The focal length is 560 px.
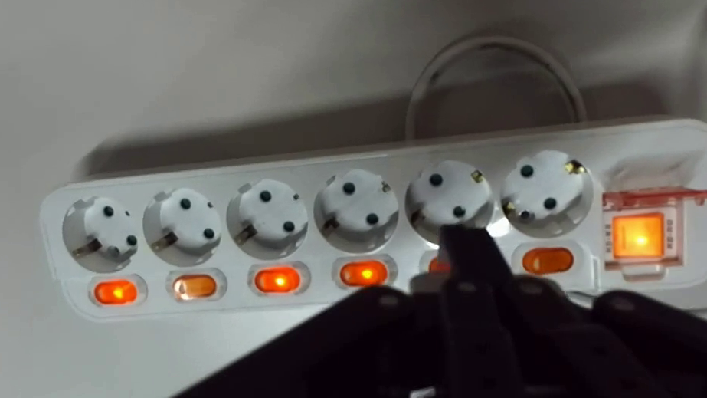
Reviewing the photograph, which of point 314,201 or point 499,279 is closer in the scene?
point 499,279

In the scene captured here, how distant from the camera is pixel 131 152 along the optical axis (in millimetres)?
308

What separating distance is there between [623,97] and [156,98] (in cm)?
24.2

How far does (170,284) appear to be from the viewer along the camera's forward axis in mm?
279

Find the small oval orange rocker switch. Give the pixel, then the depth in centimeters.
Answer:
(547, 261), 24.9 centimeters

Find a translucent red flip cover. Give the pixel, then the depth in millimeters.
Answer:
(659, 195), 218 millimeters

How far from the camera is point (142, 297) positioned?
282mm

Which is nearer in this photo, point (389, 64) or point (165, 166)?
point (389, 64)

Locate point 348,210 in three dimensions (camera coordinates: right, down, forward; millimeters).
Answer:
(-3, 6, 273)

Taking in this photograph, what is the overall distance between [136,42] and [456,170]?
0.178 m

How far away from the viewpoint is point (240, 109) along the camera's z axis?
0.299 meters

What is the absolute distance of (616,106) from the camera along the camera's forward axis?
284 mm

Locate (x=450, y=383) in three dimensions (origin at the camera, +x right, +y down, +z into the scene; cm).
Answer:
(1.5, 2.9, 8.8)

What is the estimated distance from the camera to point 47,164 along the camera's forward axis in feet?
1.026

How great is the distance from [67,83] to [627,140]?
0.911 feet

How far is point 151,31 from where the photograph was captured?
294 millimetres

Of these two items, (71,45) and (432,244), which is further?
(71,45)

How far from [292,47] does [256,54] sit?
0.063ft

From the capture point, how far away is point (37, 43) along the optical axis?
0.299 m
